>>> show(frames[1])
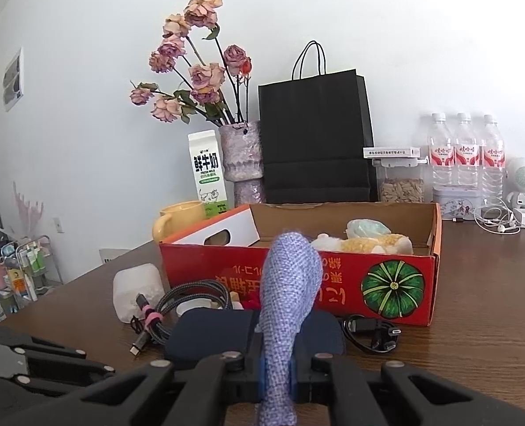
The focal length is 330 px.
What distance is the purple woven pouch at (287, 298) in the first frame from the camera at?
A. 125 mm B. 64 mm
A
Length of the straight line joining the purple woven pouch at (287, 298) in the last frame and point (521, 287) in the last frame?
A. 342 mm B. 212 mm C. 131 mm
A
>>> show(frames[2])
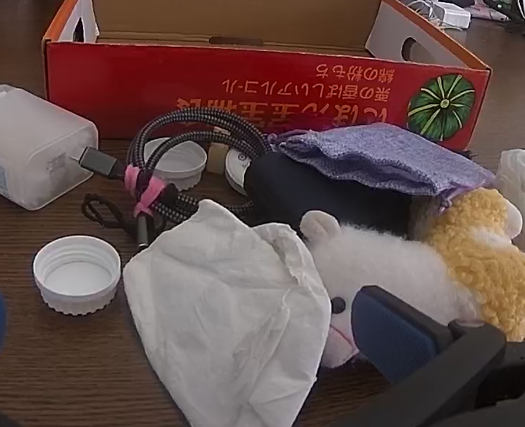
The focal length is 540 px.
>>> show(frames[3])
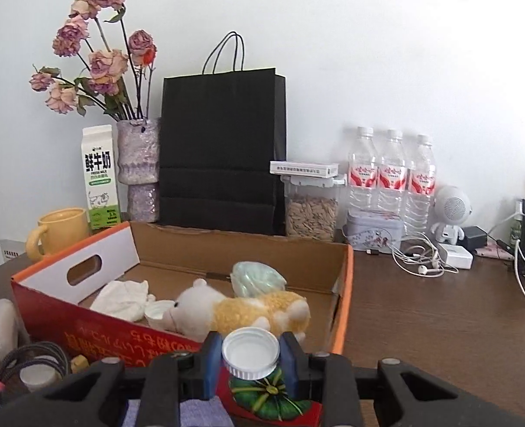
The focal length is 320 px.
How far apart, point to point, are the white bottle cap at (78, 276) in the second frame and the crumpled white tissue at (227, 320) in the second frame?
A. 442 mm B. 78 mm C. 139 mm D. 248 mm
B
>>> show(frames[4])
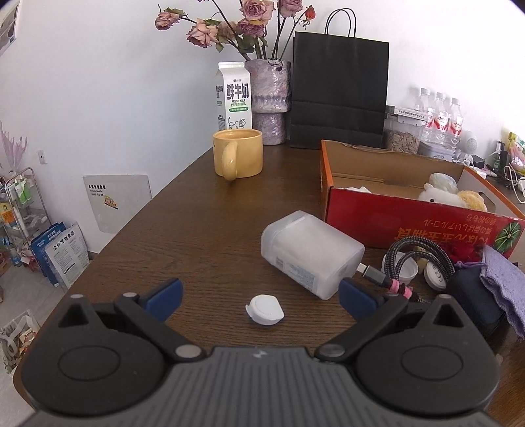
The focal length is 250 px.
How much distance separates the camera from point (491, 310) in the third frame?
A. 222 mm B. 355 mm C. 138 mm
B
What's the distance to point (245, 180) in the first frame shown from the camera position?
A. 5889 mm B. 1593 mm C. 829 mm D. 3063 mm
C
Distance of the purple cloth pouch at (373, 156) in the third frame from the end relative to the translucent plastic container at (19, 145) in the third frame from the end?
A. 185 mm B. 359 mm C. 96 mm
A
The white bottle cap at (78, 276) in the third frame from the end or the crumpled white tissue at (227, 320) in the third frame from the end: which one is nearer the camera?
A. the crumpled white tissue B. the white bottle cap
A
